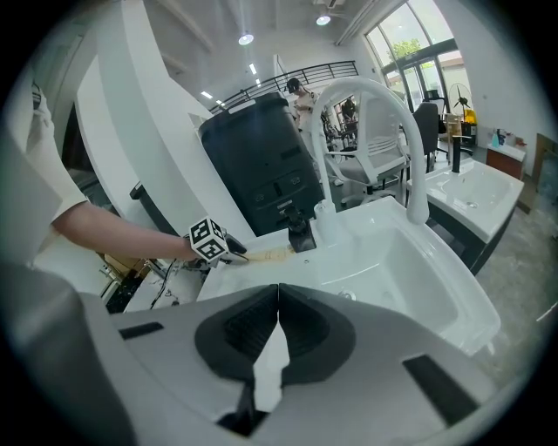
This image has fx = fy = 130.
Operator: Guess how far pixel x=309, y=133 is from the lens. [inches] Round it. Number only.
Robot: 61
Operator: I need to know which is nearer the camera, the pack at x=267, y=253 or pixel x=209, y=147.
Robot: pack at x=267, y=253
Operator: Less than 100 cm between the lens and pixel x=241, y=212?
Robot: Yes.
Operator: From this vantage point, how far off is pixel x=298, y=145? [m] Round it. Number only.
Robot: 0.67
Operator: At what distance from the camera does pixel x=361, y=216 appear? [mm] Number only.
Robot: 385
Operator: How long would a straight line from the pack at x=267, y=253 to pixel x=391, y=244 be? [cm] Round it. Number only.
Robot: 40
